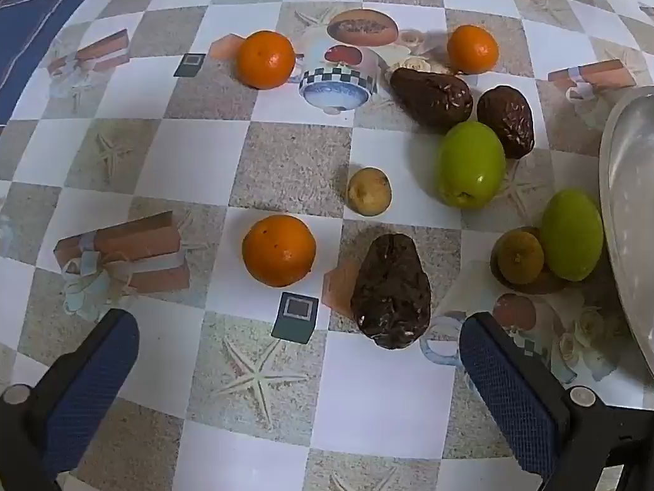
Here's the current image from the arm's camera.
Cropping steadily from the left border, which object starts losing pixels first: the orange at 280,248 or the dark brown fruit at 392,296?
the orange
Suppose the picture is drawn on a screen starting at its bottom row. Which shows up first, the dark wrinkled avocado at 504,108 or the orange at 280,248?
the orange
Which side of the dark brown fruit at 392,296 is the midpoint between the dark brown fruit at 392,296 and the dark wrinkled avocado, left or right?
right
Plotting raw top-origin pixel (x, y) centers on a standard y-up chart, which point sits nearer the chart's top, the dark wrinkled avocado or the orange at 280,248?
the orange
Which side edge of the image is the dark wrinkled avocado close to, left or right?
right
